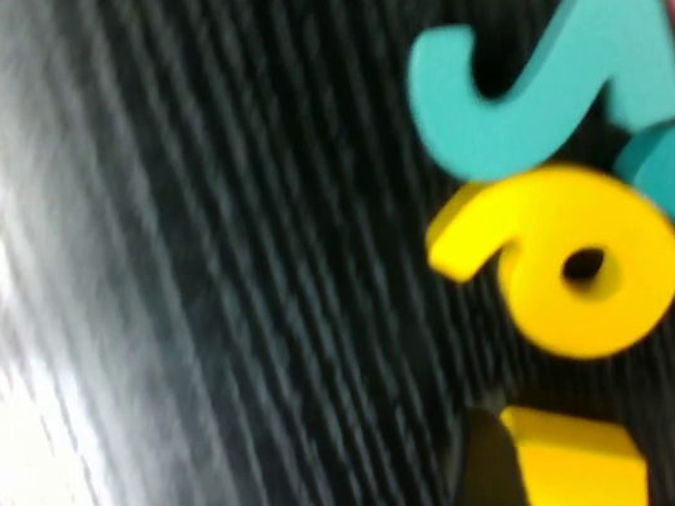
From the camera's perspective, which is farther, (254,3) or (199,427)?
(199,427)

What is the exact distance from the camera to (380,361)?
13.8cm

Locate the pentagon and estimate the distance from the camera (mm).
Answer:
[578, 487], 129 mm

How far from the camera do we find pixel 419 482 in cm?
14.5

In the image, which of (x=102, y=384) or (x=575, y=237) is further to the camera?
(x=102, y=384)

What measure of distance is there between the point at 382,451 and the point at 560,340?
0.134 ft

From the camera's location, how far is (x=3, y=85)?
0.412 ft

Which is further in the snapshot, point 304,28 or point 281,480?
point 281,480

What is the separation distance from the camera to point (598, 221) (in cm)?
11.9

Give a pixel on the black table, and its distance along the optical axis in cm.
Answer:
[251,321], 13.6 cm

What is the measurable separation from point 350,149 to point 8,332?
0.070 meters

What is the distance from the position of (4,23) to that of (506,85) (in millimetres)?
81

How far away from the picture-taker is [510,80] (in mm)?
123

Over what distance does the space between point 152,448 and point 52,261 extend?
0.040 metres

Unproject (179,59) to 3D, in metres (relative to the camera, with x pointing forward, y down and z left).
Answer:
(0.124, -0.031, 0.026)

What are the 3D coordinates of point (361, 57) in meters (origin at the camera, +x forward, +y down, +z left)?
(0.123, -0.032, -0.004)

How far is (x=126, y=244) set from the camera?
13.3 cm

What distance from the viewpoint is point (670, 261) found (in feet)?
0.394

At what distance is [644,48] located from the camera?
4.38 inches
